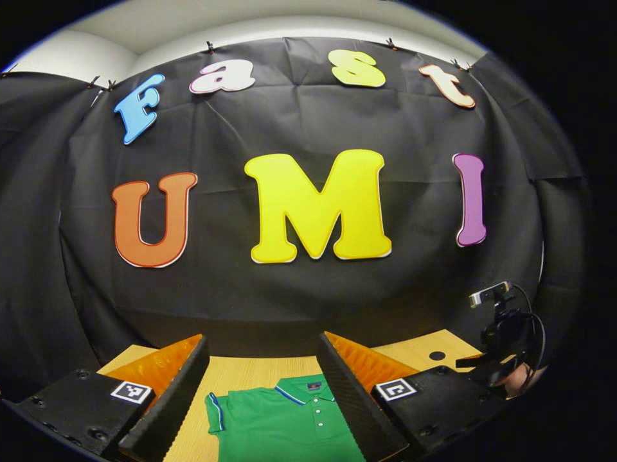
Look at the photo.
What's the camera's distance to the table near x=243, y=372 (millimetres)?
378
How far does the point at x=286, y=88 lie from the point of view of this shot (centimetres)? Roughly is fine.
47
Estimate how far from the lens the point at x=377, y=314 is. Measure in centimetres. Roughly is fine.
49
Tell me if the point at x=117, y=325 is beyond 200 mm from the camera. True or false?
True.
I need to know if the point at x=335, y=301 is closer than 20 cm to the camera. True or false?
False.
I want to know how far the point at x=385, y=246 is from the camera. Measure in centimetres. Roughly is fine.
49
